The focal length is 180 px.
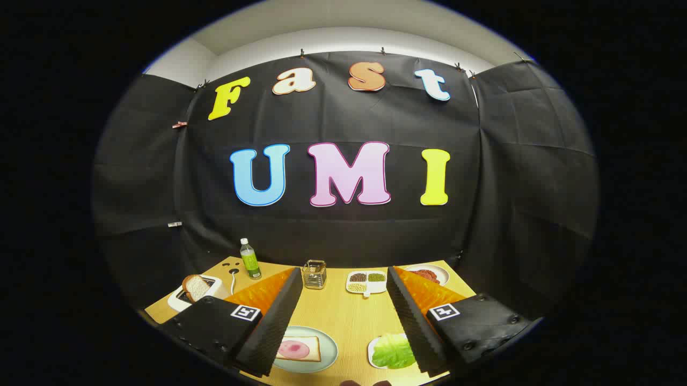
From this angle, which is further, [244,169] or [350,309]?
[244,169]

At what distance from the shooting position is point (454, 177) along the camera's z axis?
2.567 ft

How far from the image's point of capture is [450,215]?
80.8 cm

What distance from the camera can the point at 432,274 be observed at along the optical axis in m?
0.580

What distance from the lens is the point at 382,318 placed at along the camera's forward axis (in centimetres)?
41.1

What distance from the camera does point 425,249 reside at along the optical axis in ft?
2.701

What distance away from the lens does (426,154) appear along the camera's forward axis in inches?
29.98

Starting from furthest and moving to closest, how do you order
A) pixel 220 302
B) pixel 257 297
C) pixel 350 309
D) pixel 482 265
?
pixel 482 265
pixel 350 309
pixel 257 297
pixel 220 302

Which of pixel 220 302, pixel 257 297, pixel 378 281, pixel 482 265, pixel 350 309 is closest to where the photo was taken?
pixel 220 302

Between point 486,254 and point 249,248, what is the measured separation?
1.195 metres

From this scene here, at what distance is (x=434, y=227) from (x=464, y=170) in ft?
1.266

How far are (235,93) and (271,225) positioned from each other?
3.034ft

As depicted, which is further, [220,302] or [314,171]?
[314,171]

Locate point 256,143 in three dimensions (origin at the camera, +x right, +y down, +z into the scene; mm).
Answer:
(-449, -316, 737)

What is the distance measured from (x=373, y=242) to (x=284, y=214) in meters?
0.445

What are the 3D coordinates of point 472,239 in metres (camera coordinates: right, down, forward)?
(0.717, 0.264, 0.813)

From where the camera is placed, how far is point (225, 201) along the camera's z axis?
0.778 metres

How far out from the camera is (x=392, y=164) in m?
0.763

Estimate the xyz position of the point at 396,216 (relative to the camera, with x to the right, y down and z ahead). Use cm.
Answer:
(22.4, 8.9, 79.4)

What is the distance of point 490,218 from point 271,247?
1183 mm

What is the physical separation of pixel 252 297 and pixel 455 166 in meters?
0.963

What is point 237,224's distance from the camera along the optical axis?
2.612ft

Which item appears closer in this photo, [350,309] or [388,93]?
[350,309]
